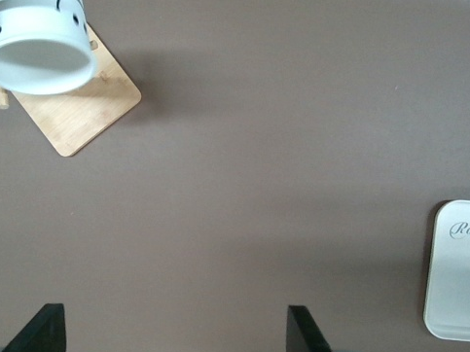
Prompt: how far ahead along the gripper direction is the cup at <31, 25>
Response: 15.0 centimeters.

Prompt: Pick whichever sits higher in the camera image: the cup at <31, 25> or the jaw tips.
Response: The cup at <31, 25> is higher in the camera image.

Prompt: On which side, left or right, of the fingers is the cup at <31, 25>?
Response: My answer: left.

